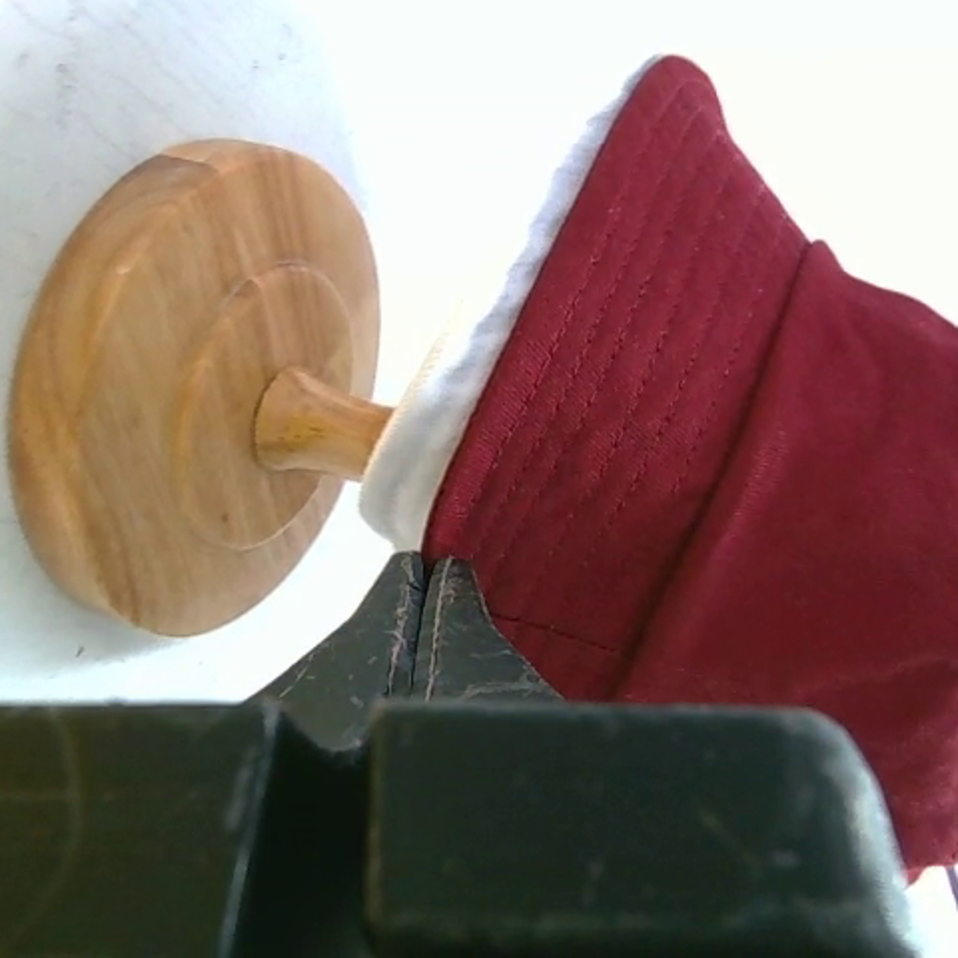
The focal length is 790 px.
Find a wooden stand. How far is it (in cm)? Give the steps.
Location: (194, 420)
Edge pixels: (94, 607), (305, 160)
Span in the image = sqrt((305 - 94)^2 + (607 - 160)^2) = 494 px
Real span: about 14.2 cm
Distance = focal length * real span / span in the image = 790 * 14.2 / 494 = 22.7 cm
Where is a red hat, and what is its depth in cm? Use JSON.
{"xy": [741, 478], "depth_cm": 15.3}
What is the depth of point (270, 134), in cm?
24.3
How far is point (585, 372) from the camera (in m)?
0.148
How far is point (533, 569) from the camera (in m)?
0.149
